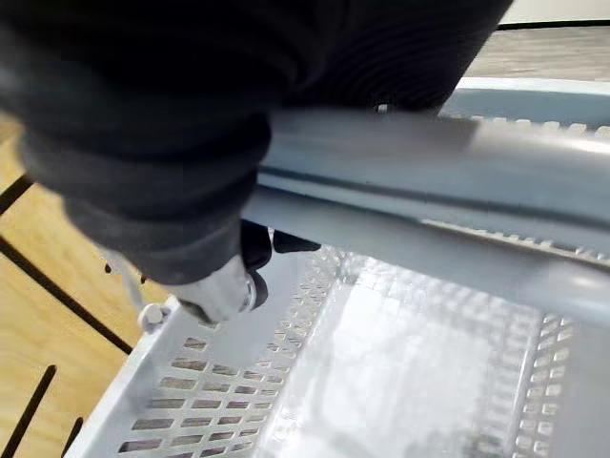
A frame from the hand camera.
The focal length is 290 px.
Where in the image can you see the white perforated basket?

x=381, y=363

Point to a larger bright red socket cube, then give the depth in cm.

Larger bright red socket cube not found

